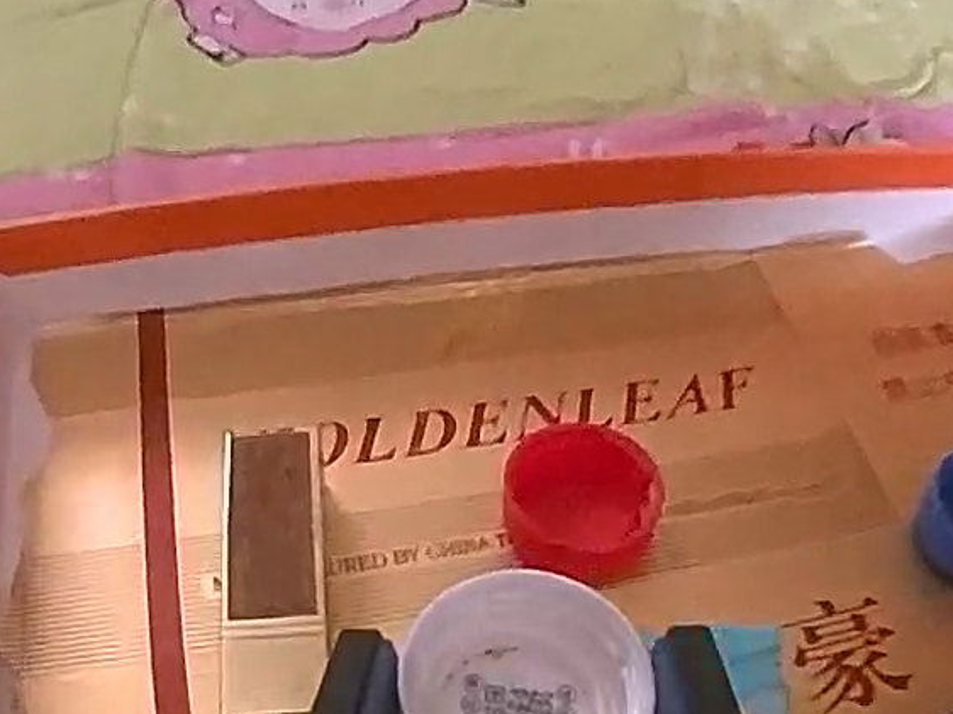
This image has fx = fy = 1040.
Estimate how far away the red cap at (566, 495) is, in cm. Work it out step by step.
Real span ≈ 3.1 cm
Edges: (503, 478), (660, 521)
Apparent span = sqrt((660 - 503)^2 + (521 - 478)^2) = 163 px
Depth = focal length * real span / apparent span = 1040 * 3.1 / 163 = 19.8 cm
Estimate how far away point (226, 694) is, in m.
0.154
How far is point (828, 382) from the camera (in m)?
0.237
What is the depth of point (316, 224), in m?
0.223
